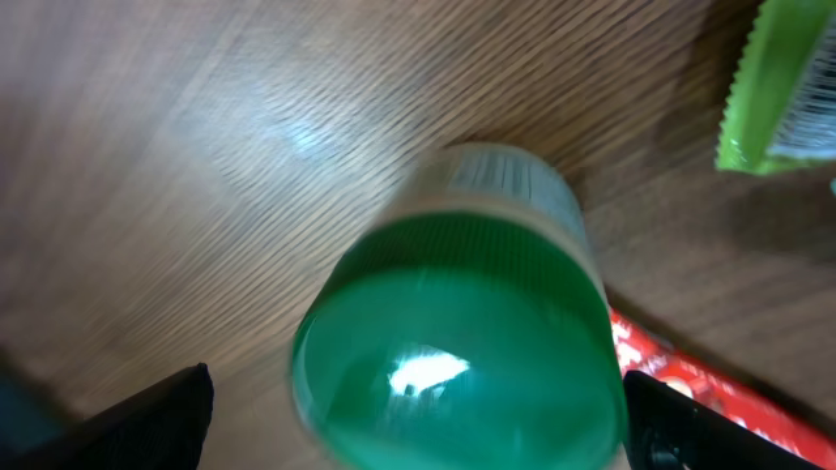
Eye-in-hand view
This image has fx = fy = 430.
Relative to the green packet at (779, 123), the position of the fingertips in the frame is lower.
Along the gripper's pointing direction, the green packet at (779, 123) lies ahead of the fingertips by 3.6 cm.
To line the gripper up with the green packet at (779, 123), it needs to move 9.1 cm right.
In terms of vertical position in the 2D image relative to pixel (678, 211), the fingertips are further down.
